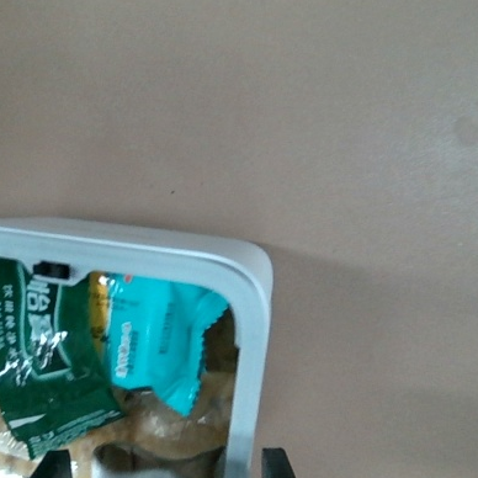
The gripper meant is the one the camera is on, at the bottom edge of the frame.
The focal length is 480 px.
The gripper must shift which way to line up with the dark green packet near x=41, y=368, left or right?
Answer:
left
Along the hand's own axes, what displacement gets it to the turquoise packet near x=164, y=344? Answer in centimeters.
Answer:
left: 0.1, up: 4.2, forward: 0.8
wrist cam: the dark green packet near x=41, y=368 above or below the jaws' center line, how far
Answer in centimeters.
Answer:
up: 2.9
Along the gripper's axis, how far is the dark green packet near x=41, y=368 ahead of the jaws? Answer in centimeters.
Answer:
2.4
